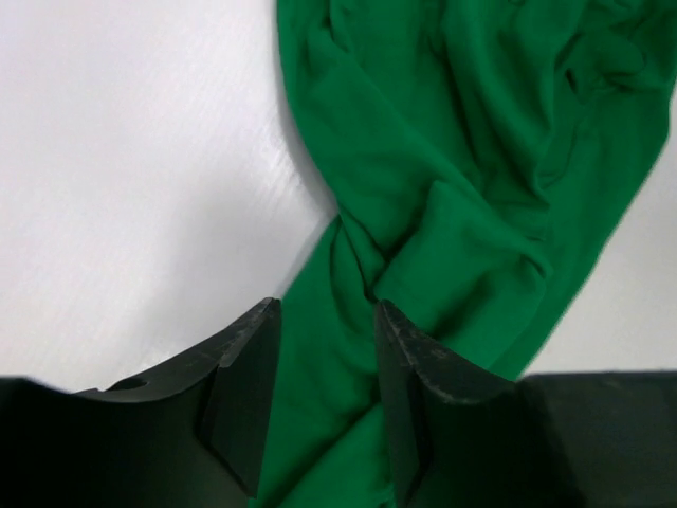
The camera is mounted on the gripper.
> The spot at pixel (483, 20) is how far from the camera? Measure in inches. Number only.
9.3
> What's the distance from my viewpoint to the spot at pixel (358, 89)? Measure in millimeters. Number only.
214
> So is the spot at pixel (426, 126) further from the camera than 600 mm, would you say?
Nope.
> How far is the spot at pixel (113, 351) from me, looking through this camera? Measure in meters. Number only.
0.206
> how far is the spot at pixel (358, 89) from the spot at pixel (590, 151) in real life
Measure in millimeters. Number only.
162
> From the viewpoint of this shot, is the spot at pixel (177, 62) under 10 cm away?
Nope.
